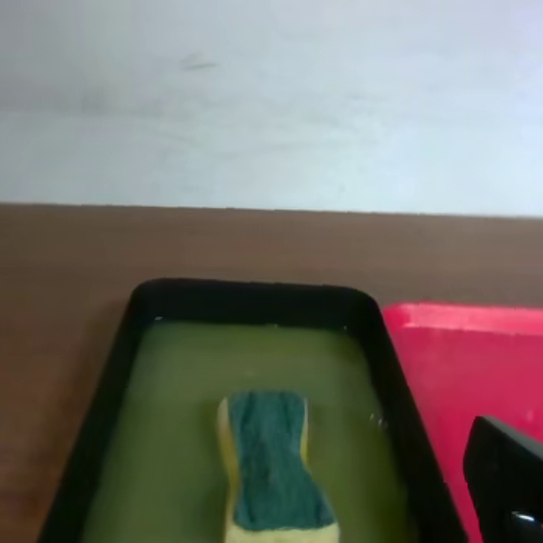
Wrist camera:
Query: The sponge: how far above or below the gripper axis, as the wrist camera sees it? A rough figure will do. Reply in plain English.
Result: To line the gripper up with the sponge in its own frame, it must move 0.13 meters down.
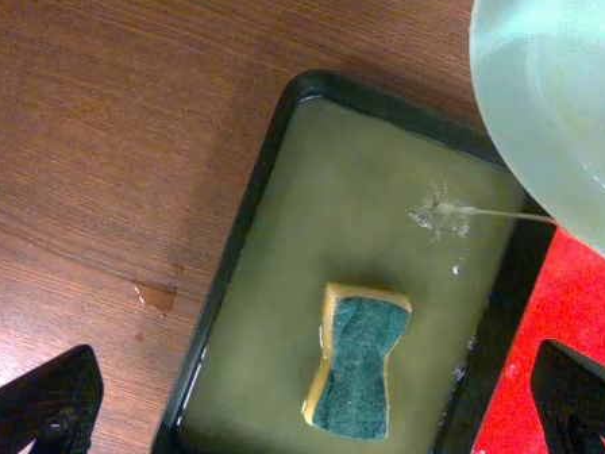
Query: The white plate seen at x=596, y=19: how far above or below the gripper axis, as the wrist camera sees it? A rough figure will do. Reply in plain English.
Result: To line the gripper up with the white plate in its own frame, it must move 0.07 meters up.
